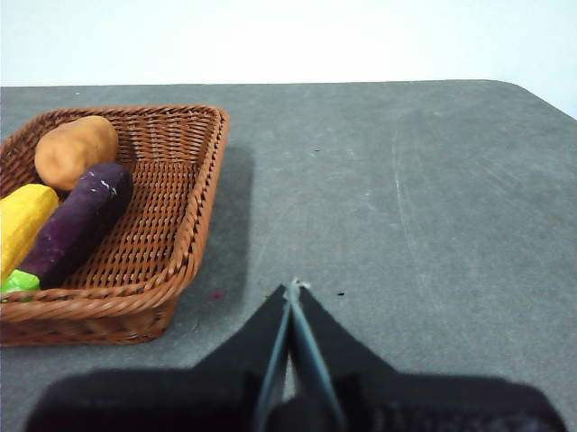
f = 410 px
Prompt: I'm trying to figure out if the brown potato near <77, 151> or the dark purple eggplant near <77, 224> is closer to the camera. Which?
Options: the dark purple eggplant | the brown potato
Response: the dark purple eggplant

Prompt: I'm trying to figure out if pixel <537, 201> or the basket near <195, 224> is closer to the camera. Which?
Options: pixel <537, 201> | the basket near <195, 224>
Response: the basket near <195, 224>

Prompt: I'm trying to figure out if the yellow corn cob near <21, 224> or pixel <492, 228> is closer to the camera. Which?
Options: pixel <492, 228> | the yellow corn cob near <21, 224>
Response: the yellow corn cob near <21, 224>

Prompt: I'm trying to figure out if pixel <283, 203> or pixel <28, 217> is closer to the camera. Which?
Options: pixel <283, 203> | pixel <28, 217>
Response: pixel <28, 217>

Prompt: I'm trying to figure out if pixel <466, 300> or pixel <502, 251> is closer to the camera. Which?
Options: pixel <502, 251> | pixel <466, 300>
Response: pixel <466, 300>

Prompt: Give an estimate of the distance between the basket near <195, 224> and the brown potato near <77, 151>.
Options: 15.1 cm | 9.0 cm | 5.3 cm | 3.1 cm
Response: 15.1 cm

Prompt: how far is the yellow corn cob near <21, 224> from the dark purple eggplant near <77, 224> in real life
Options: 3.5 cm | 2.2 cm
Response: 3.5 cm

Prompt: How far off is pixel <502, 251> from pixel <537, 201>?
Options: 17.7 cm | 5.4 cm | 9.8 cm
Response: 9.8 cm

